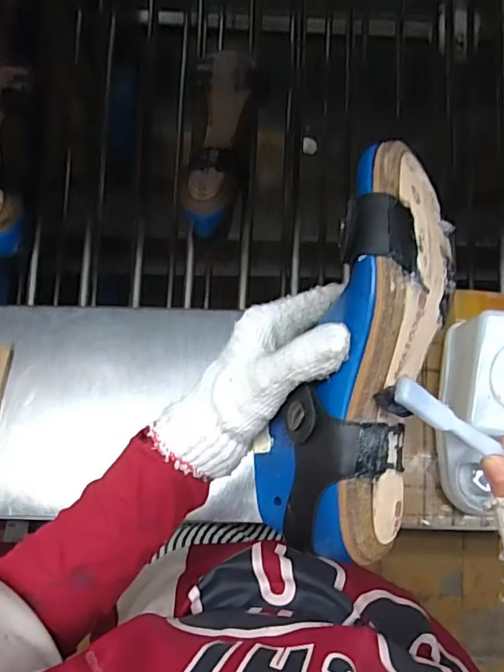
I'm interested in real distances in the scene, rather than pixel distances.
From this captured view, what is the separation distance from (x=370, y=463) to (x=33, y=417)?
0.45 meters

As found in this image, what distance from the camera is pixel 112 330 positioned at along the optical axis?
0.63 metres

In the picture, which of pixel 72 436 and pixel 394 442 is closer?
pixel 394 442

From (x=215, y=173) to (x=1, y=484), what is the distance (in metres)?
0.42

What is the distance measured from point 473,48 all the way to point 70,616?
3.436 feet

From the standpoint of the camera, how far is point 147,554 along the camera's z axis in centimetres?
34.0

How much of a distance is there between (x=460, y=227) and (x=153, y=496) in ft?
2.97

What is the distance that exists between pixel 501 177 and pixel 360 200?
0.89 m

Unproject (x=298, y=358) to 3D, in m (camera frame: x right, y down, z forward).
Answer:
(0.025, 0.014, 0.281)

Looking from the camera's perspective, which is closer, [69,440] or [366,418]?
[366,418]

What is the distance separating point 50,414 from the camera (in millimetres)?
604

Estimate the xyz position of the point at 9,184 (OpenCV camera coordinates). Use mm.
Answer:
(-283, -168, 701)

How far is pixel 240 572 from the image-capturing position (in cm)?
38.1

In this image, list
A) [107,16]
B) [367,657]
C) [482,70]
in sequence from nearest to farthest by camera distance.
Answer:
[367,657] < [107,16] < [482,70]

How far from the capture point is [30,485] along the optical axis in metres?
0.58

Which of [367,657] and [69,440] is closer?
[367,657]

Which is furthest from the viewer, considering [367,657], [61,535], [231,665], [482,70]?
[482,70]

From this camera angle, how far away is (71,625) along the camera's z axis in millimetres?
319

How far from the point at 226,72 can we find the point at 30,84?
22.7cm

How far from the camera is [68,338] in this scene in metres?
0.63

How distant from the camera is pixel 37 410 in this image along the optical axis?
606 millimetres

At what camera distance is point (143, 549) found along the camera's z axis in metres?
0.34

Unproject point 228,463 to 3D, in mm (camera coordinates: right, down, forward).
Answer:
(-14, 83, 330)
